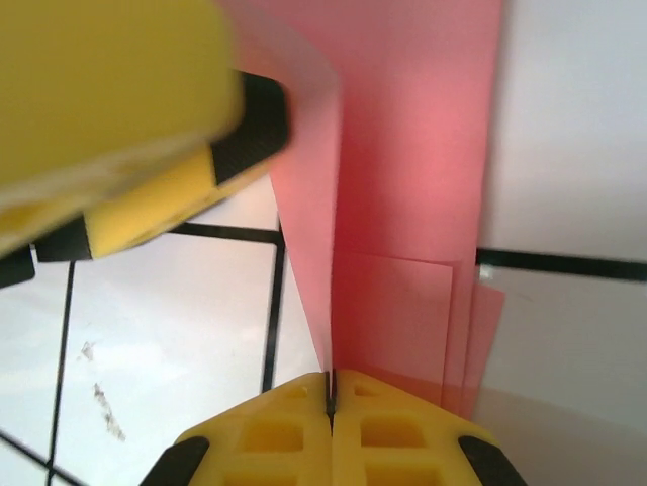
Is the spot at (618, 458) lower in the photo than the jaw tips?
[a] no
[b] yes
b
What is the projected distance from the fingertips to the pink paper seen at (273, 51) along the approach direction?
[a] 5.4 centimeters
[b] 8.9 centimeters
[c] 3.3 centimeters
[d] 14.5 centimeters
a
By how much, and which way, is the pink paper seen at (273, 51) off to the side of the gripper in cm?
left 1.6 centimeters
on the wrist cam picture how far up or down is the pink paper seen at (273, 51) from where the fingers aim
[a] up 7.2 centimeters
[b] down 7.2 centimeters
a
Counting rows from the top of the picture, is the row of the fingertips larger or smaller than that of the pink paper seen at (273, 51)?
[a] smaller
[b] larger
b
